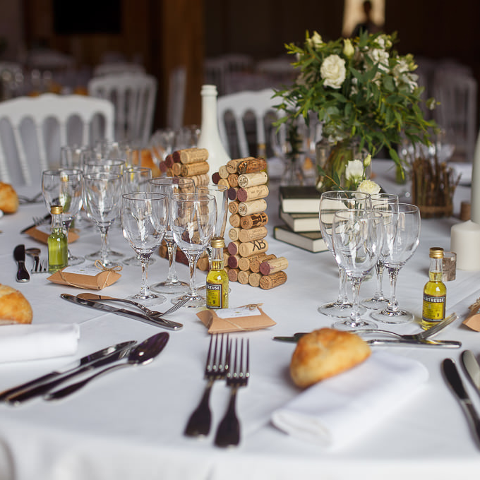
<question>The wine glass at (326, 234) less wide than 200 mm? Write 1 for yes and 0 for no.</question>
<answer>1</answer>
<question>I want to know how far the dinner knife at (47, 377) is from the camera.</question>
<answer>1110 mm</answer>
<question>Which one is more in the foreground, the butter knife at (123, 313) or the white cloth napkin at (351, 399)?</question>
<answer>The white cloth napkin</answer>
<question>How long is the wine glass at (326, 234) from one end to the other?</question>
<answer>154 mm</answer>
